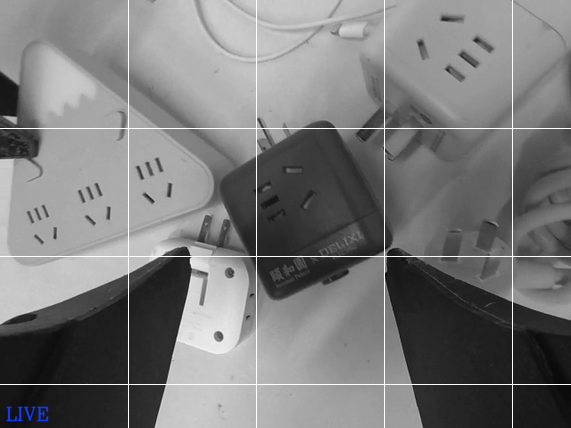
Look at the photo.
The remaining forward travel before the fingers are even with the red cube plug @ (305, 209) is 6 millimeters.
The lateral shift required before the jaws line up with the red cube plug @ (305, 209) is 7 millimeters right.
